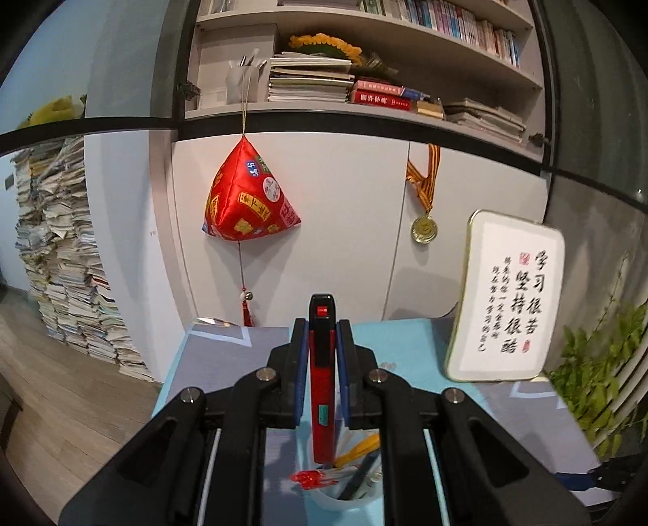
> The surface at column 145, row 273: less than 80 cm from camera?
yes
> depth of the surface at column 169, row 374
(in cm)
roughly 26.9 cm
> how far is it the surface at column 145, row 273 to the surface at column 286, row 141
(in cm)
roughly 44.4 cm
> Camera-to-surface at column 277, row 414 range in cm?
roughly 6.4 cm
